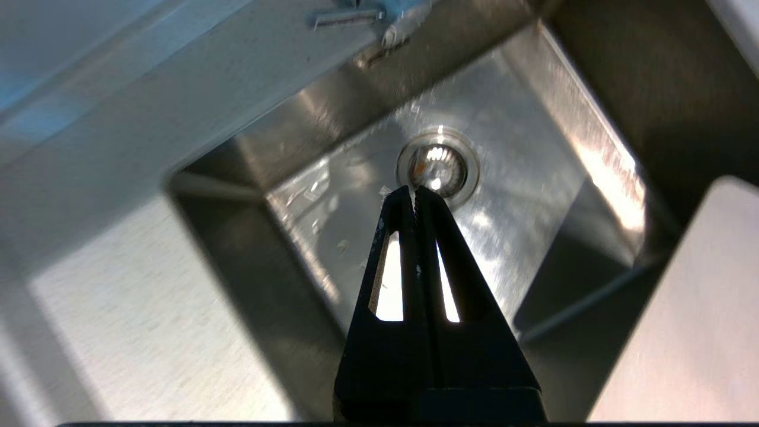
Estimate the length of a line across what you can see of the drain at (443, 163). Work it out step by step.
Real span ≈ 12.0 cm
Edges: (404, 147), (478, 178)
Span in pixels = √((478 − 404)² + (178 − 147)²) = 80 px
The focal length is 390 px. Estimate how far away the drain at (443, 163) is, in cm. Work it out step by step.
Depth = focal length × real span / span in pixels = 390 × 12.0 / 80 = 58.5 cm
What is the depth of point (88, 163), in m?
0.39
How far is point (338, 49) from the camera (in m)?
0.39
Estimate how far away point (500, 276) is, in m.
0.56
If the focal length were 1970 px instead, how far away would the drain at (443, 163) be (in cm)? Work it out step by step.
Depth = focal length × real span / span in pixels = 1970 × 12.0 / 80 = 295.5 cm
